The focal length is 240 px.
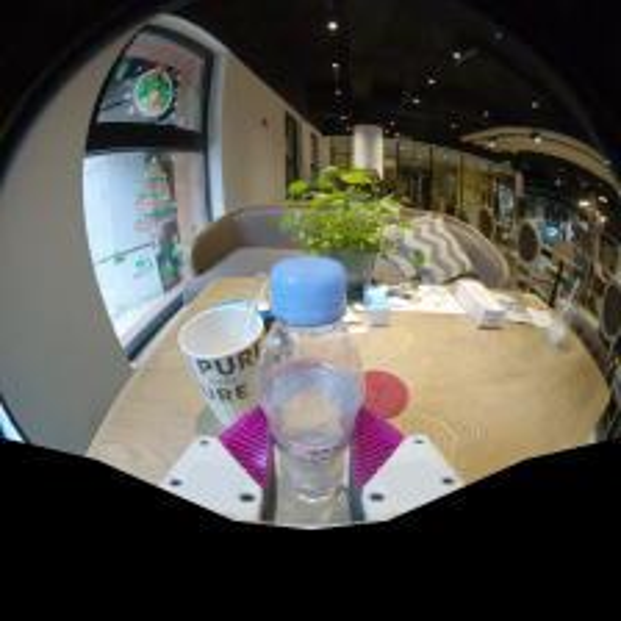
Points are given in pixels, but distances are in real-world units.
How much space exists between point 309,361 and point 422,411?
274 millimetres

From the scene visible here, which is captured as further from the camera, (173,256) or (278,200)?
(278,200)

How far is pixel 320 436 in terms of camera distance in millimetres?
99

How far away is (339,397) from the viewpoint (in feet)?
0.305

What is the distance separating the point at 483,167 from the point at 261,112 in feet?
19.464

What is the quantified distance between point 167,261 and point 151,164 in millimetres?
608

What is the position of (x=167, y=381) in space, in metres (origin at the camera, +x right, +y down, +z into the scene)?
(-0.230, 0.115, 0.324)

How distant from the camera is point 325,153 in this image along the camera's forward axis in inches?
207.03

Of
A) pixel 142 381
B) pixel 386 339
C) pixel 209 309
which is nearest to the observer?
pixel 142 381

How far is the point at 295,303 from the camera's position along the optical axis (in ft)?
0.270

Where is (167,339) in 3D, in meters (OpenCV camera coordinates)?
(-0.288, 0.061, 0.419)

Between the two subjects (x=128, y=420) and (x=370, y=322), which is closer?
(x=128, y=420)

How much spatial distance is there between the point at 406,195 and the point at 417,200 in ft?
1.088

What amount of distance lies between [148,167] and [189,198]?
49.2 centimetres

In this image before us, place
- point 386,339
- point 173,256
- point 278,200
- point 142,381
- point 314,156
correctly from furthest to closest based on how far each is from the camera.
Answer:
point 314,156
point 278,200
point 173,256
point 386,339
point 142,381

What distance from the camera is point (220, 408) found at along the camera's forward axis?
0.772ft

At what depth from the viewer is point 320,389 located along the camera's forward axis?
0.297ft

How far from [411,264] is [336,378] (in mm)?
1334

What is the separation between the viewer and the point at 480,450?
0.209 meters

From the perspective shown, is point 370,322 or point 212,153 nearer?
point 370,322

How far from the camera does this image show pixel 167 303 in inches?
49.97

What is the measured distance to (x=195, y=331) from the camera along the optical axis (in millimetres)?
246

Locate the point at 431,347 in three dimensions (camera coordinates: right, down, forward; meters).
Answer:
(0.218, 0.071, 0.402)
